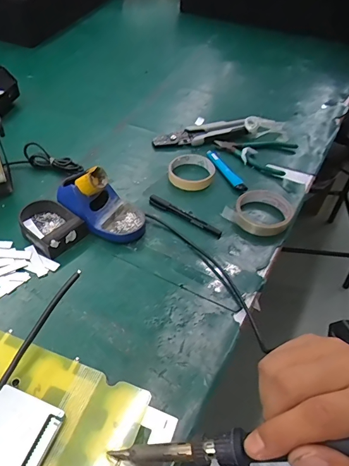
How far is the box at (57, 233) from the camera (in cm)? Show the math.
Edges: (29, 203), (71, 246)
Actual size ≈ 9.6 cm
Size in pixels = √((71 − 29)² + (246 − 203)²) = 60 px
Focal length ≈ 370 px
Distance = focal length × actual size ÷ size in pixels = 370 × 9.6 ÷ 60 = 59.2 cm
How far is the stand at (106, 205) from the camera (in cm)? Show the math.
Edges: (71, 177), (135, 241)
Actual size ≈ 14.4 cm
Size in pixels = √((135 − 71)² + (241 − 177)²) = 91 px
Distance = focal length × actual size ÷ size in pixels = 370 × 14.4 ÷ 91 = 58.5 cm
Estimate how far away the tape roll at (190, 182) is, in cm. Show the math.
Edges: (167, 172), (215, 172)
Actual size ≈ 8.7 cm
Size in pixels = 215 − 167 = 48 px
Distance = focal length × actual size ÷ size in pixels = 370 × 8.7 ÷ 48 = 67.1 cm
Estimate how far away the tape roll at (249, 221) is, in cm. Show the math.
Edges: (221, 214), (294, 214)
Actual size ≈ 11.9 cm
Size in pixels = 294 − 221 = 73 px
Distance = focal length × actual size ÷ size in pixels = 370 × 11.9 ÷ 73 = 60.3 cm
